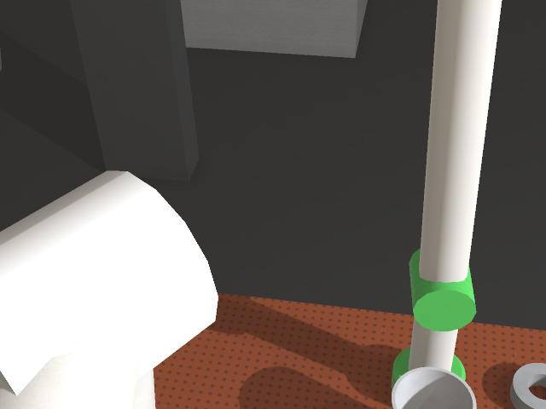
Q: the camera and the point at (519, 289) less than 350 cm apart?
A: yes
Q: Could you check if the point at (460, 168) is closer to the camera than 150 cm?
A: yes
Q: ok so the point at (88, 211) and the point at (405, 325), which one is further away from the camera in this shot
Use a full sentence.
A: Between the point at (88, 211) and the point at (405, 325), the one lying at greater depth is the point at (405, 325).
